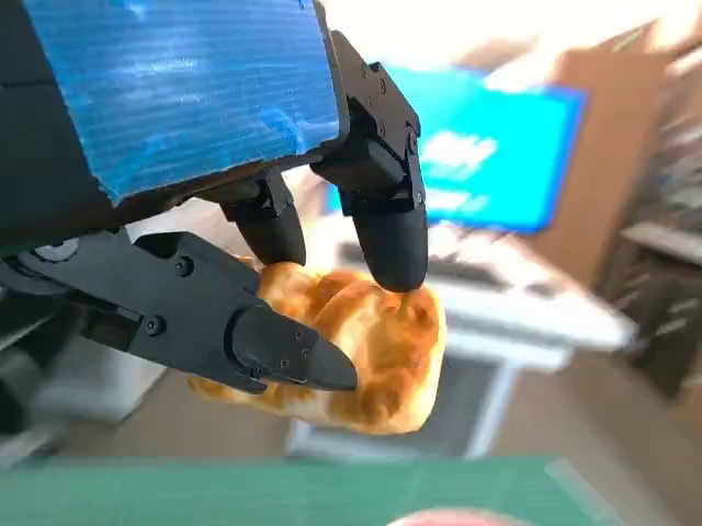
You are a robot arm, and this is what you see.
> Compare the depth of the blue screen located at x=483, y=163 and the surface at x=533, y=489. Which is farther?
the blue screen located at x=483, y=163
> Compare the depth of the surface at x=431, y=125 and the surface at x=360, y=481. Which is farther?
the surface at x=431, y=125
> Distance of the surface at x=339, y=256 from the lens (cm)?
96.4 cm
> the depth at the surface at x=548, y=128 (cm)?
95.7 cm
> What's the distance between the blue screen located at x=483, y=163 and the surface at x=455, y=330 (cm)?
37.8 cm
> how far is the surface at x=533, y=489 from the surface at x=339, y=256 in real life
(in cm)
60.5 cm
